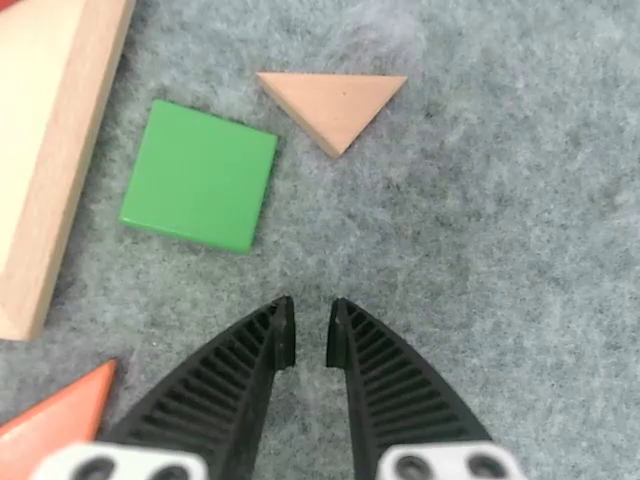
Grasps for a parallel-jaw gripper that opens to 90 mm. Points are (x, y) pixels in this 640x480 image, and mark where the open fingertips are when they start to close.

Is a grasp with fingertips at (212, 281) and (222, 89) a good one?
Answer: Yes

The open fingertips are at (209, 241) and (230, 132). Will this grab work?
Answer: No

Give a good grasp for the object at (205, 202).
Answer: [[176, 316], [226, 56]]

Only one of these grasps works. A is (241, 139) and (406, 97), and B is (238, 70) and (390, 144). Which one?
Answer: B

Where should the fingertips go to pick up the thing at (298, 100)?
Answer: [[328, 44], [344, 194]]

